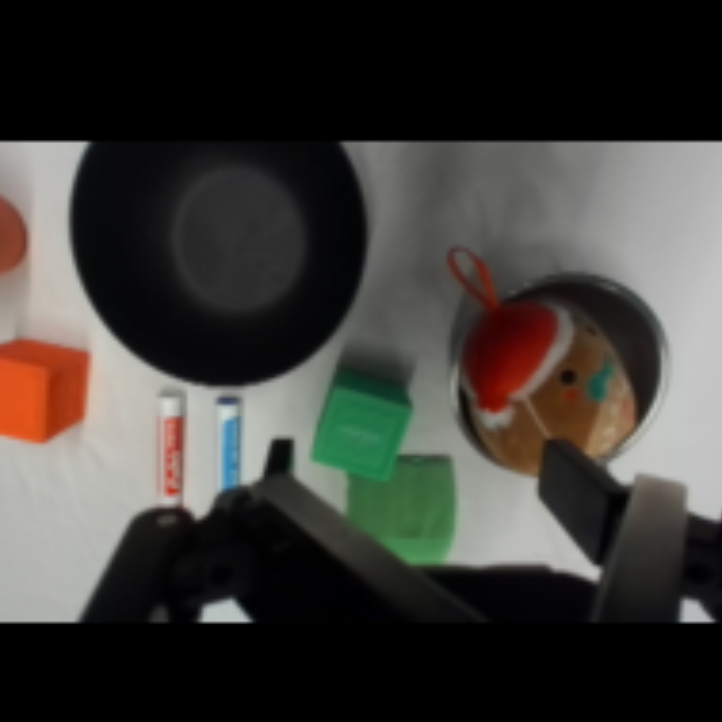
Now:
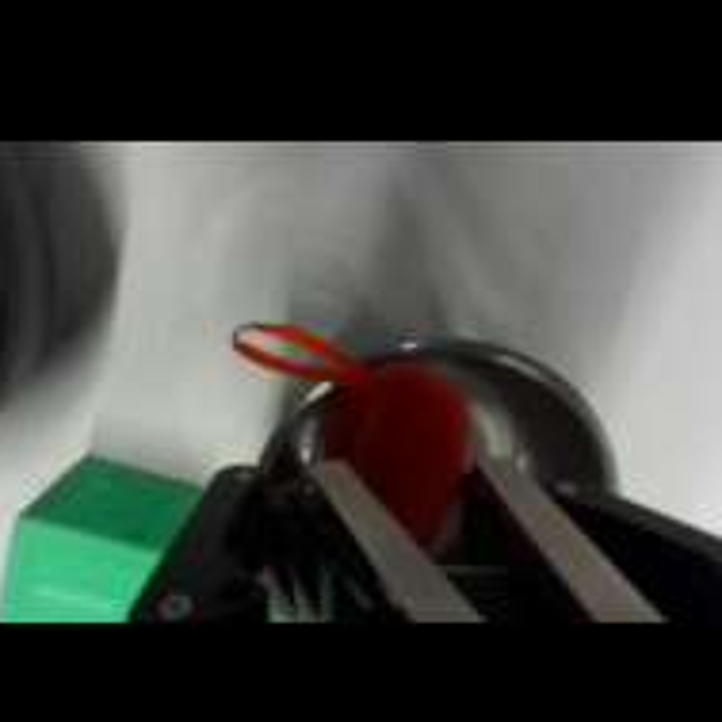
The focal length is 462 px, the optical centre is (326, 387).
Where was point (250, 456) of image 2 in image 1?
[435, 364]
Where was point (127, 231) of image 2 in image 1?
[373, 231]
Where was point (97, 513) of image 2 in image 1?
[365, 389]
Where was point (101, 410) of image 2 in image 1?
[348, 337]
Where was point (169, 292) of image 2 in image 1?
[394, 265]
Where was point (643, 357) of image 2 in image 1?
[685, 294]
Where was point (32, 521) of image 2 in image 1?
[340, 388]
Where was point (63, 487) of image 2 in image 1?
[340, 377]
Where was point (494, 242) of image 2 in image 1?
[590, 227]
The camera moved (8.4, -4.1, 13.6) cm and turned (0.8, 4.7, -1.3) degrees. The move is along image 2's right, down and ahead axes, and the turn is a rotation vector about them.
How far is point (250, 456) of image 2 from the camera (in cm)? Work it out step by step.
Match in image 1: (435, 364)
Lens distortion: small
Without the rotation = (435, 364) rotated by (-0.8, -4.7, 1.3) degrees = (396, 373)
Shift in x = 396 - 250 = 146 px
Pixels from centre = 396 - 326 = 70 px
Depth = (focal length * move right - pixels from centre * move ahead) / shift = (462 * 8.4 - 70 * 13.6) / 146 = (3880.8 - 952) / 146 = 2928.8 / 146 = 20.1 cm
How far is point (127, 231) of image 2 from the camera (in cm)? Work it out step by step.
Match in image 1: (373, 231)
Lens distortion: small
Without the rotation = (373, 231) rotated by (-0.8, -4.7, 1.3) degrees = (338, 240)
Shift in x = 338 - 127 = 211 px
Pixels from centre = 338 - 326 = 12 px
Depth = (focal length * move right - pixels from centre * move ahead) / shift = (462 * 8.4 - 12 * 13.6) / 211 = (3880.8 - 163.2) / 211 = 3717.6 / 211 = 17.6 cm
